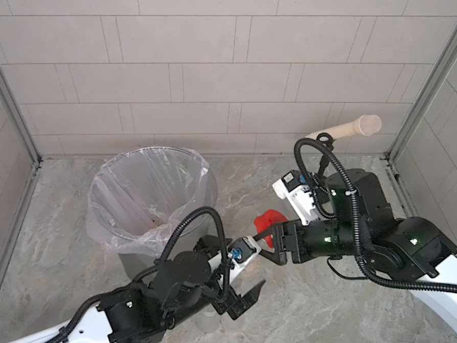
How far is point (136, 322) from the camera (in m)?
0.513
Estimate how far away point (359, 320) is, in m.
0.890
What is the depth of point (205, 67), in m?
1.024
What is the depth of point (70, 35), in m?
0.950
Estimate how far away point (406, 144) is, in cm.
119.9
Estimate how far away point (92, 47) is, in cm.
98.0
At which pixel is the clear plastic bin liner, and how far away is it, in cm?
(133, 195), 88.9 cm
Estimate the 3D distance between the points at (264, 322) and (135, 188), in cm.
43.7
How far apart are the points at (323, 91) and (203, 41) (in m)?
0.382
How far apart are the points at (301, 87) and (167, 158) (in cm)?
47.3
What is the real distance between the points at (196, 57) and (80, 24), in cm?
30.0
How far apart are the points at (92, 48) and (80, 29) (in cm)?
5.4
